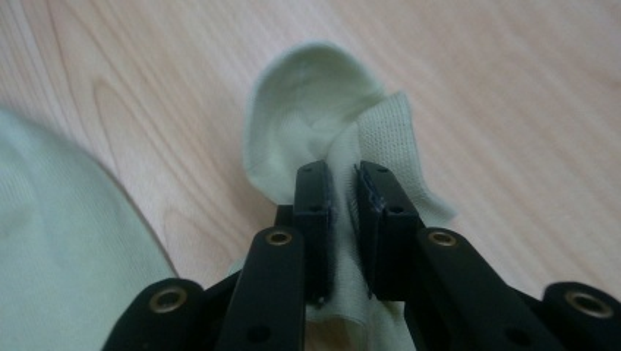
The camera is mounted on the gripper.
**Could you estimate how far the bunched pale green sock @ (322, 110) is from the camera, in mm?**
102 millimetres

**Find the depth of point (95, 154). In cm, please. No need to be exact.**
11 centimetres

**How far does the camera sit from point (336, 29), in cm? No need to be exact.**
15 centimetres

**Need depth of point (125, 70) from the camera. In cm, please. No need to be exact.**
13 centimetres

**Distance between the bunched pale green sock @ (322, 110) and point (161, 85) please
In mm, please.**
69 millimetres

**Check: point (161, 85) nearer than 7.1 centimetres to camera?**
No

